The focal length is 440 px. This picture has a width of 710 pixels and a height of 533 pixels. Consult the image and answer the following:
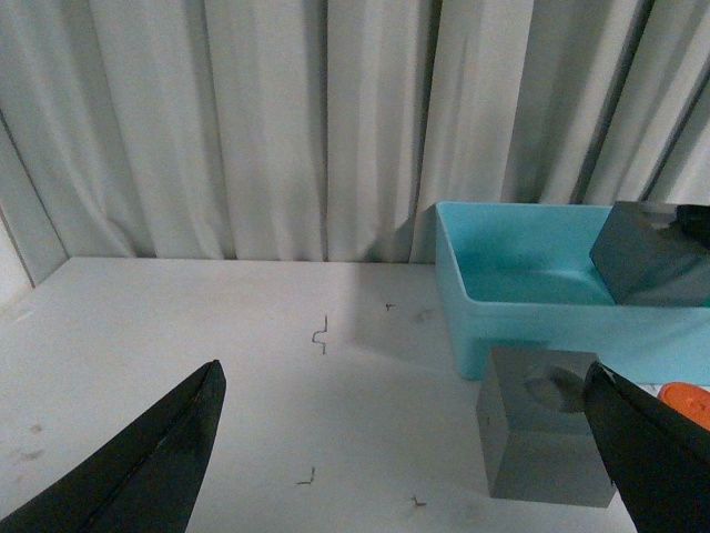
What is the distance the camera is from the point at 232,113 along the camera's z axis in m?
0.529

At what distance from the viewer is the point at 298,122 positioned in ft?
1.775

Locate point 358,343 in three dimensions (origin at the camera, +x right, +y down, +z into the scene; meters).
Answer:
(0.005, 0.080, 0.506)

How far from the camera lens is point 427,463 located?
1.230 feet

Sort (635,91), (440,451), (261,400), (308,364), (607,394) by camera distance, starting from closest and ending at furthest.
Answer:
(607,394)
(440,451)
(261,400)
(308,364)
(635,91)

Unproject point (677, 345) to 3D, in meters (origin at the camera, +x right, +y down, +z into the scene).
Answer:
(0.307, 0.069, 0.417)

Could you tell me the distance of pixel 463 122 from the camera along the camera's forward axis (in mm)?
527

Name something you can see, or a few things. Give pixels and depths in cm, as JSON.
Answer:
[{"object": "round-recess cube", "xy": [544, 428], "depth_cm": 30.7}]

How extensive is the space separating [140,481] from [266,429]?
358 mm

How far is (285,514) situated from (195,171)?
427 millimetres

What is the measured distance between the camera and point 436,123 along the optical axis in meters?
0.527

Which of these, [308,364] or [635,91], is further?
[635,91]

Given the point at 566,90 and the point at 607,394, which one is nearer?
the point at 607,394

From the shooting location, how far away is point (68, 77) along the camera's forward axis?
517 millimetres

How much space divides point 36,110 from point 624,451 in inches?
25.90

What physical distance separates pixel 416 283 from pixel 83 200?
0.465 metres

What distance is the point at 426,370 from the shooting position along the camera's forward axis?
1.542 ft

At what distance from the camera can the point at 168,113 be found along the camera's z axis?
52.7 cm
